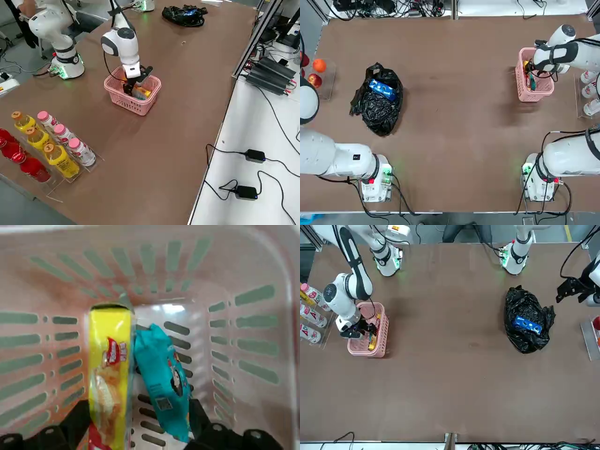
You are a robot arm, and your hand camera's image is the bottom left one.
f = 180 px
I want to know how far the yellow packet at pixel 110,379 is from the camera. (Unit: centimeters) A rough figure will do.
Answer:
Around 14 cm.
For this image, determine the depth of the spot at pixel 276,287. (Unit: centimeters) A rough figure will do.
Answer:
It's roughly 10 cm from the lens.
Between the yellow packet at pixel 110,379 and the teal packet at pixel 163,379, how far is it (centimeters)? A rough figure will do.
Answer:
Somewhere around 6 cm.
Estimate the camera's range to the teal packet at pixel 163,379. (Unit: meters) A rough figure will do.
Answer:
It's 0.19 m away.
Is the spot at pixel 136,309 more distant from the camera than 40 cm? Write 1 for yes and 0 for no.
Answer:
0
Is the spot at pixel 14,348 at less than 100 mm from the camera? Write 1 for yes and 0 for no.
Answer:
0
